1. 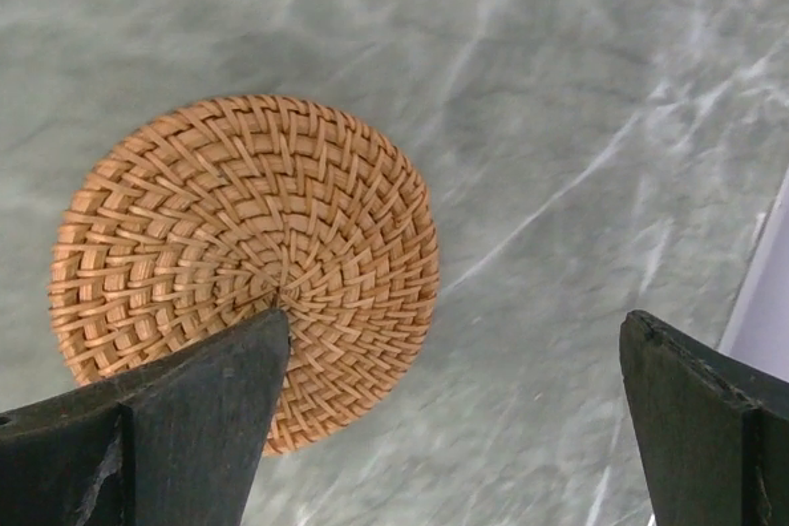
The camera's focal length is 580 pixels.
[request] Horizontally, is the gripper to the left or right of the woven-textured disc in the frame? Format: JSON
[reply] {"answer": "right"}
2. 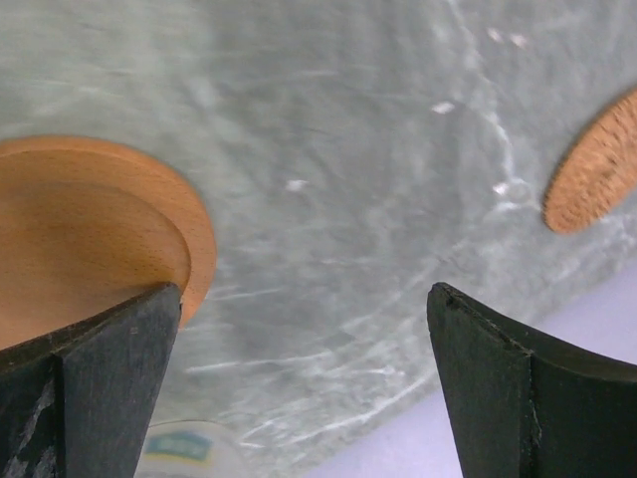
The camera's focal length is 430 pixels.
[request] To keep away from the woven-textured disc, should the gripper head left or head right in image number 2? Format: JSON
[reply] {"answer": "left"}
